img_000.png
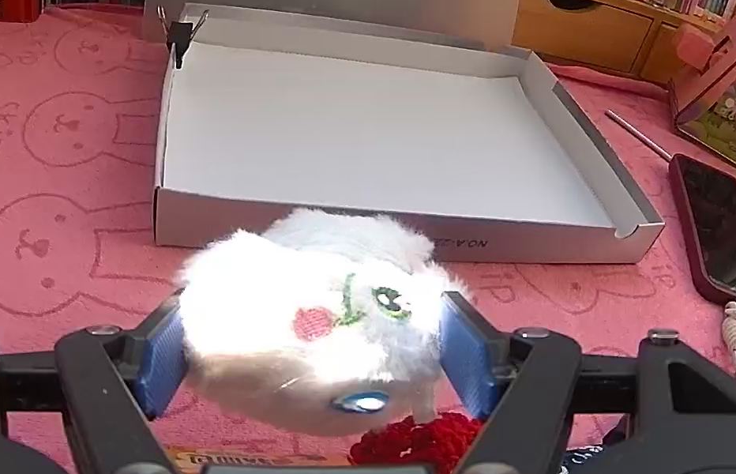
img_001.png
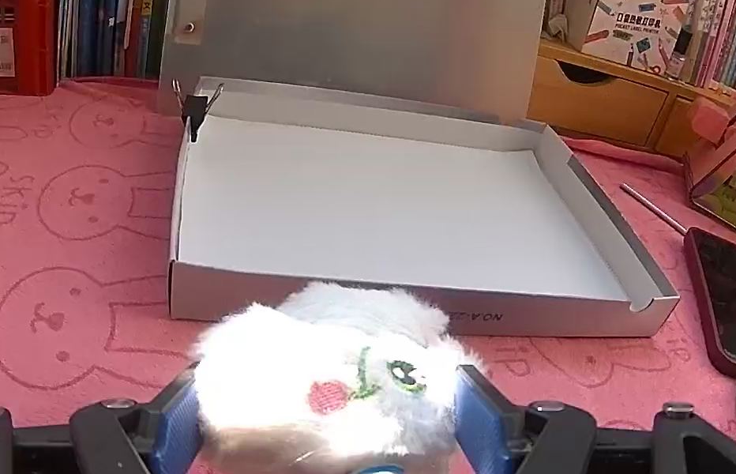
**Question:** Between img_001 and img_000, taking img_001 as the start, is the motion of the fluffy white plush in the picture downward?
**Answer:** no

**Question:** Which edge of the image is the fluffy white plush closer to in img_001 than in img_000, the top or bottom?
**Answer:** bottom

